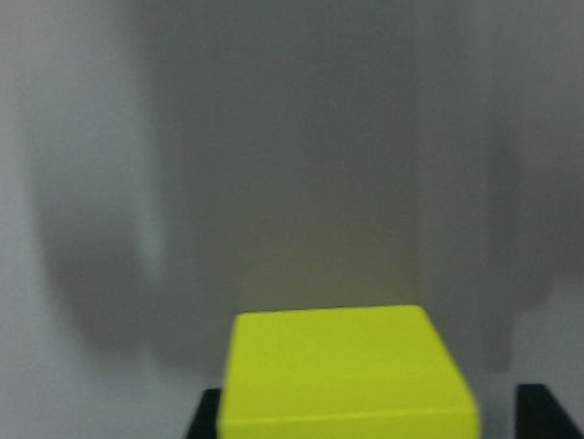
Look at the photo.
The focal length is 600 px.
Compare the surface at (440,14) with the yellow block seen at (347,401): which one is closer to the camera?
the yellow block seen at (347,401)

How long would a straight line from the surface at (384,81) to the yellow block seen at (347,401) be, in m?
~0.077 meters

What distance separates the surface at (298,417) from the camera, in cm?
~11.3 centimeters

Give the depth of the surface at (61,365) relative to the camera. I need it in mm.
~166 millimeters

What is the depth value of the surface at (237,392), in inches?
~4.8 inches

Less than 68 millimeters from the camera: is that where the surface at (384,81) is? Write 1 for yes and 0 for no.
0

